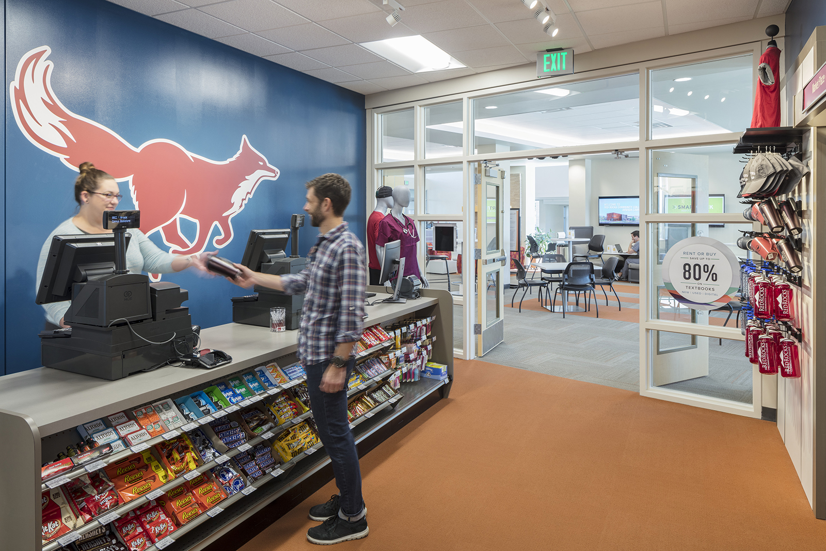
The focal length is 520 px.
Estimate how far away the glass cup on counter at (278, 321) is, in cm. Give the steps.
Endpoints: (277, 306), (277, 332)
Real span ≈ 14.6 cm
Span in the image = 332 - 306 = 26 px
Distance from the camera = focal length × real span / span in the image = 520 × 14.6 / 26 = 292.0 cm
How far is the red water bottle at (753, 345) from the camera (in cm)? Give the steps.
Endpoints: (759, 323), (750, 362)
Real span ≈ 23.2 cm
Span in the image = √((759 - 750)² + (362 - 323)²) = 40 px
Distance from the camera = focal length × real span / span in the image = 520 × 23.2 / 40 = 301.6 cm
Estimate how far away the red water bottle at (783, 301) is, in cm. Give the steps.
Endpoints: (781, 277), (784, 320)
Real span ≈ 23.9 cm
Span in the image = √((784 - 781)² + (320 - 277)²) = 43 px
Distance from the camera = focal length × real span / span in the image = 520 × 23.9 / 43 = 289.0 cm
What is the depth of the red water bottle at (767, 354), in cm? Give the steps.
Endpoints: (766, 334), (769, 374)
Real span ≈ 22.7 cm
Span in the image = √((769 - 766)² + (374 - 334)²) = 40 px
Distance from the camera = focal length × real span / span in the image = 520 × 22.7 / 40 = 295.1 cm
